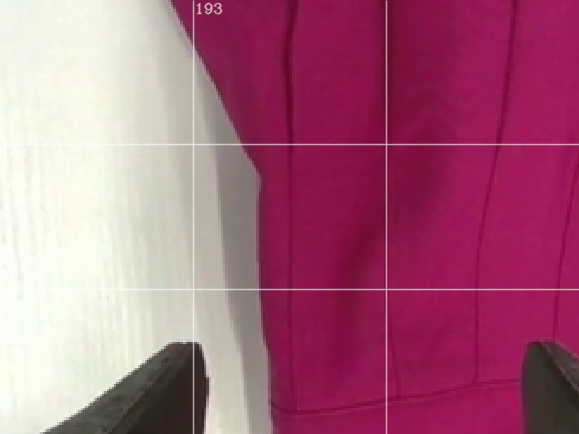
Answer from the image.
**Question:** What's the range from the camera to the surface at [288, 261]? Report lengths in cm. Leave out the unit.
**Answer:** 33.3

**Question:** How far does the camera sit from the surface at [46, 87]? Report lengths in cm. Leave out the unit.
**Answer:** 34.2

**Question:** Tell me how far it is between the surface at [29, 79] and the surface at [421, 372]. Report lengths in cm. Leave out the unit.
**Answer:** 18.5

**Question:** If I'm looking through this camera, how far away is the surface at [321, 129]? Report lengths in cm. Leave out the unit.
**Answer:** 33.6

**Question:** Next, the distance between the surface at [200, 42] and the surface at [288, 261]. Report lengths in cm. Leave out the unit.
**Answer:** 8.8

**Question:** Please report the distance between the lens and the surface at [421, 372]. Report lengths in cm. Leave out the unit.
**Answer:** 34.8

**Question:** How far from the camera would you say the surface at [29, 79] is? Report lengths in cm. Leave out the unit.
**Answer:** 34.1

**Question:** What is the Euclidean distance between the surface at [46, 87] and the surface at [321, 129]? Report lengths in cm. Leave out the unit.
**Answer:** 10.3

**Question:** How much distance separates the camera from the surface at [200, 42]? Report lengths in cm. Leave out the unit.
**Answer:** 33.7

